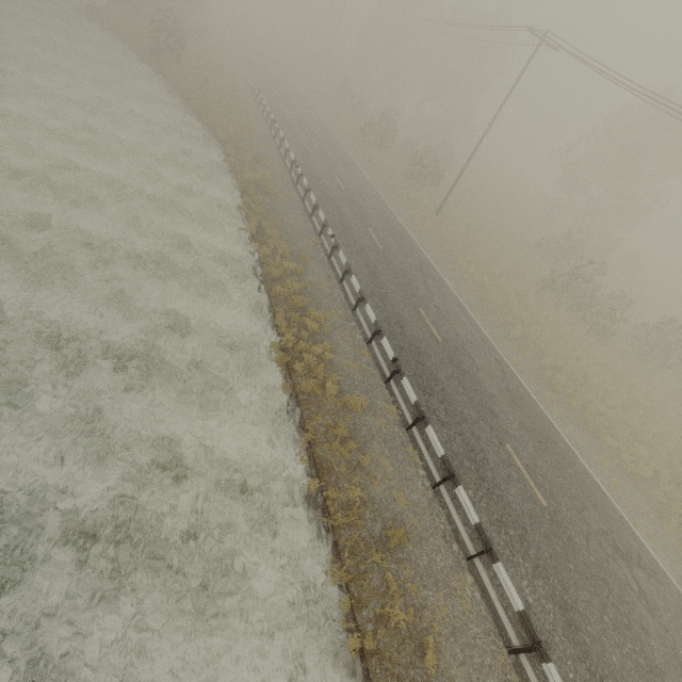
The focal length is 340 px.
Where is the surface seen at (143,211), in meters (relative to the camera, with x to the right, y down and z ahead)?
(-9.47, -6.20, 16.33)

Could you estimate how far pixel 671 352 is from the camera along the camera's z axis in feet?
71.7

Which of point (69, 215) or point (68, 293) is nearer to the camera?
point (68, 293)

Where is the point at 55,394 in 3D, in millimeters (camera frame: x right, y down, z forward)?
(-7843, 1481, 9383)

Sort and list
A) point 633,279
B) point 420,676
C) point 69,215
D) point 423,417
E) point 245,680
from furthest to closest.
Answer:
point 633,279 → point 69,215 → point 423,417 → point 420,676 → point 245,680

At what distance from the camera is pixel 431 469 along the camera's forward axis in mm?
11016

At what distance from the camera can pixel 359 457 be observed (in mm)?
10352

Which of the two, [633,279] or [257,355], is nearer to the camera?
[257,355]

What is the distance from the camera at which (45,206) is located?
47.1 ft

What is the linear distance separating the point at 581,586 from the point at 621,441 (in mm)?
8810

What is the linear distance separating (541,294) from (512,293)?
2621mm

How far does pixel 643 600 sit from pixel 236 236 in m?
20.7

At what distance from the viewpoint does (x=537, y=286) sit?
24984 mm

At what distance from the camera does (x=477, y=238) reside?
2767 centimetres

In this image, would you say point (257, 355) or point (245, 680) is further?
point (257, 355)

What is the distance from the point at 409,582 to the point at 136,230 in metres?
16.8

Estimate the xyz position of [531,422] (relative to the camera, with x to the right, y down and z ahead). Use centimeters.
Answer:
(790, 339, 1416)

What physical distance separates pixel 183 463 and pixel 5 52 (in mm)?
31995

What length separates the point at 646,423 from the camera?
1695cm

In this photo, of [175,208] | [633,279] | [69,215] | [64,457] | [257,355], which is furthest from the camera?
[633,279]
